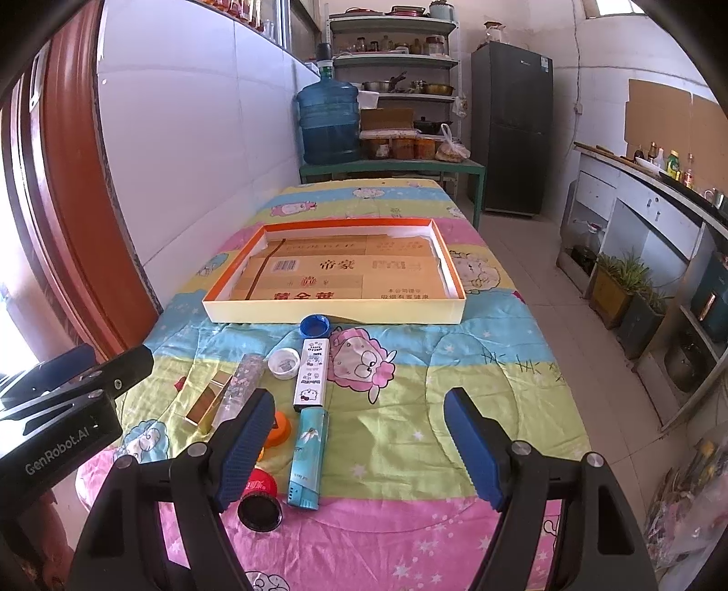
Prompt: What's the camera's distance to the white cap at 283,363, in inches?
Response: 10.1 in.

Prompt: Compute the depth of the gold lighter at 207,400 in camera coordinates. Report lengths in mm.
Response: I'd estimate 213 mm.

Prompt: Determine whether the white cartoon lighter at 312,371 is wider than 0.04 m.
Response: nope

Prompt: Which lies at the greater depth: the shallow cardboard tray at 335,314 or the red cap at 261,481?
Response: The shallow cardboard tray lies farther out.

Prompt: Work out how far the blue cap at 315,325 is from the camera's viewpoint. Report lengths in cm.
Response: About 29.5 cm from the camera.

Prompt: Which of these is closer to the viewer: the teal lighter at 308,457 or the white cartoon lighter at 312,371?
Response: That would be the teal lighter.

